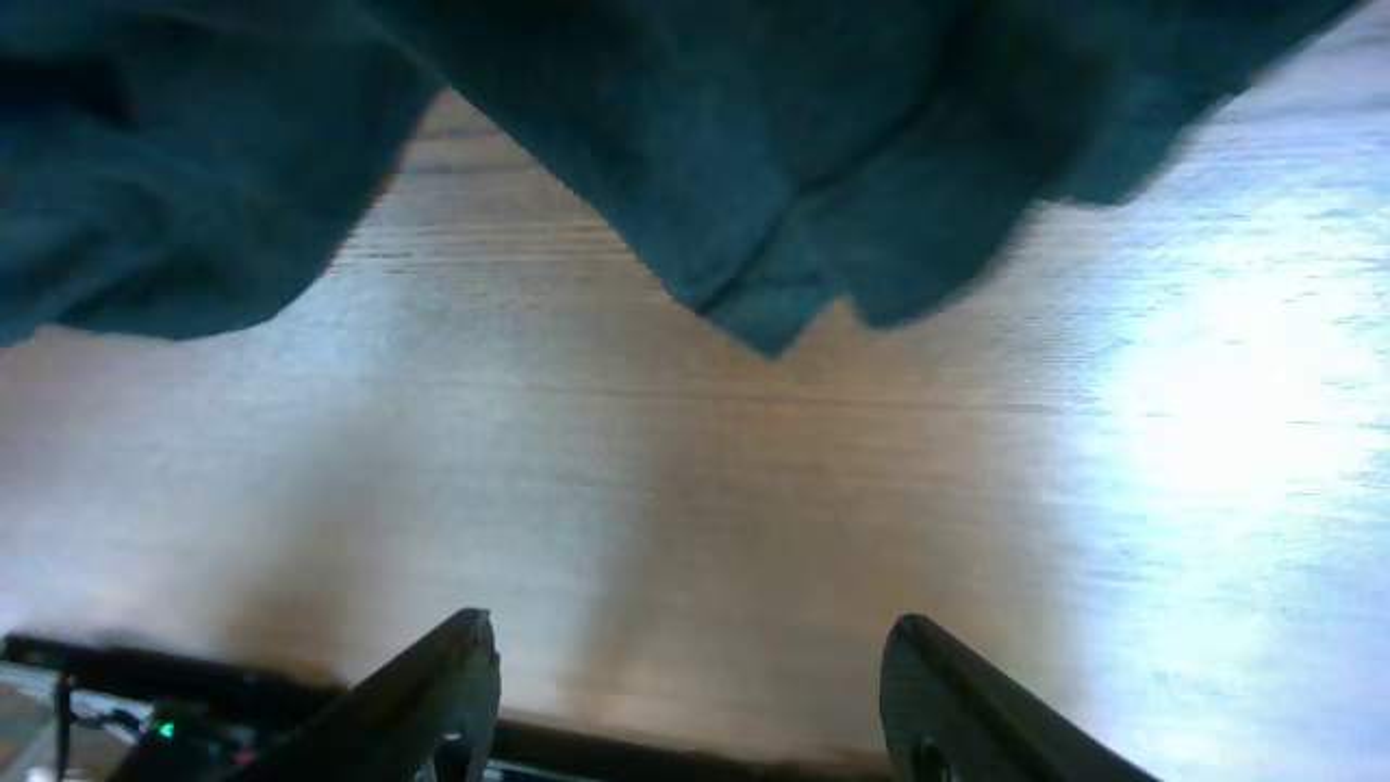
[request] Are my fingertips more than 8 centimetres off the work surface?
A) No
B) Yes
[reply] B
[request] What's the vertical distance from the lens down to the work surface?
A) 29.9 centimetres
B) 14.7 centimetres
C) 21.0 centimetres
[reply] B
